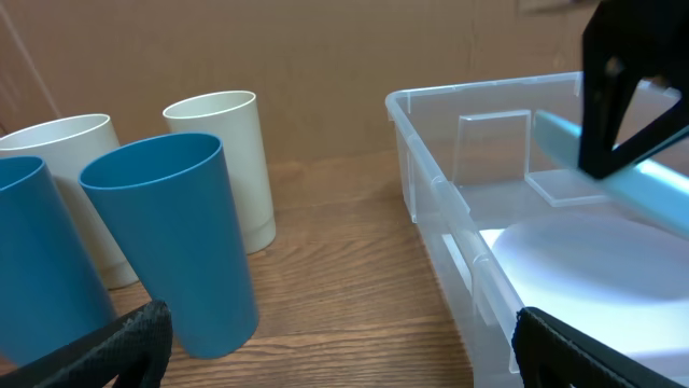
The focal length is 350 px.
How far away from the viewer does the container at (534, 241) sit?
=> 33.8 cm.
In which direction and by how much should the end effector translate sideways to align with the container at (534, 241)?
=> 18.3 cm to the right.
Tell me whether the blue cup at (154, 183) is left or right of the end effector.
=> Left.
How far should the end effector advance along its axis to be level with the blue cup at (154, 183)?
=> 11.1 cm.
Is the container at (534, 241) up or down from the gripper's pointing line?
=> Down.
